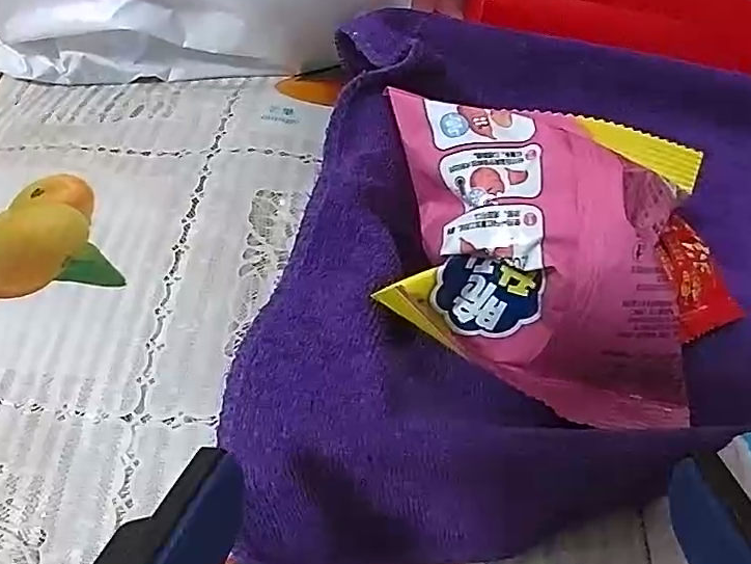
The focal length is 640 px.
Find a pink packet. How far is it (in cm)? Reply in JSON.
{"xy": [518, 196], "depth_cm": 15.5}
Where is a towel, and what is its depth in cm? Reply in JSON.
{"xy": [379, 449], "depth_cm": 13.7}
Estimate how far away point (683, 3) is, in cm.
28.4
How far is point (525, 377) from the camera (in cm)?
16.6
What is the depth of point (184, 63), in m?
0.275
